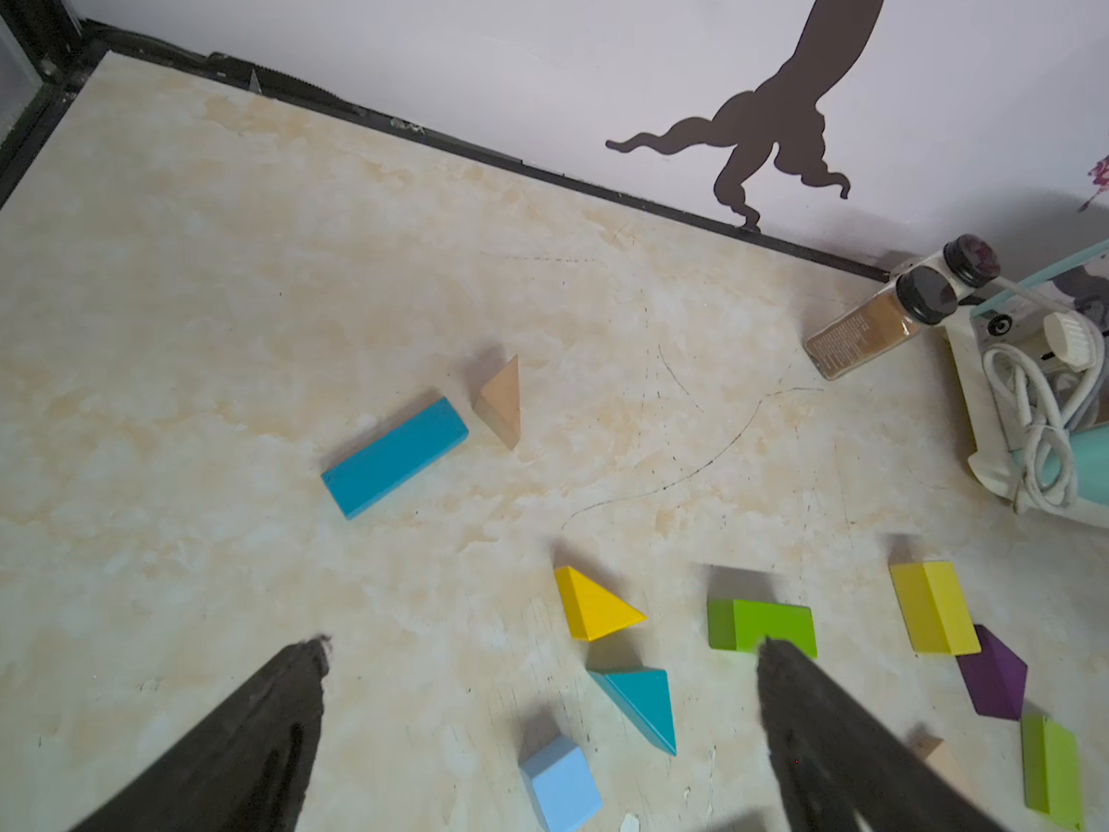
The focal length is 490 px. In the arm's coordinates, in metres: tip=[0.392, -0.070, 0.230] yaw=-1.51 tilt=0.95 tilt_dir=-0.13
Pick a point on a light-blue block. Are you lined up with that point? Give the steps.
Light-blue block: at (432, 433)
Spot straight below the gripper: (435, 657)
Gap right in the image ≈ -0.014 m
Gap up in the image ≈ 0.123 m
Image right, in the arm's axes = (cos(yaw), sin(yaw)) = (cos(-1.51), sin(-1.51)) = (0.061, -0.998)
Image up, in the arm's axes = (-sin(yaw), cos(yaw)) = (0.998, 0.061)
Move = gap right × image right + gap up × image up = -0.014 × (0.061, -0.998) + 0.123 × (0.998, 0.061) = (0.122, 0.021) m
New position = tip + move = (0.392, -0.070) + (0.122, 0.021) = (0.514, -0.049) m
Distance to move = √(0.122² + 0.021²) = 0.124 m
Lined up (within 0.02 m)? 0.124 ≥ 0.02, so no
